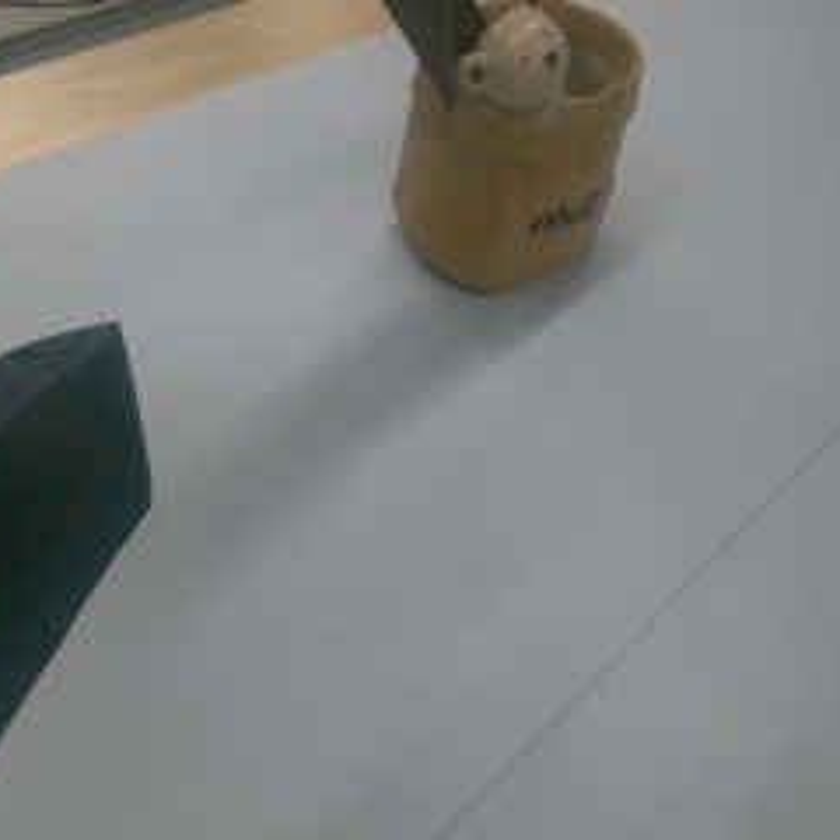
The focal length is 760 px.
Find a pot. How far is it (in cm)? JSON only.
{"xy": [519, 173], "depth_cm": 24.8}
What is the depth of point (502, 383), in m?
0.27
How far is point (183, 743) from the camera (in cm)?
19.0
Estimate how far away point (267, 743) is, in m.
0.19
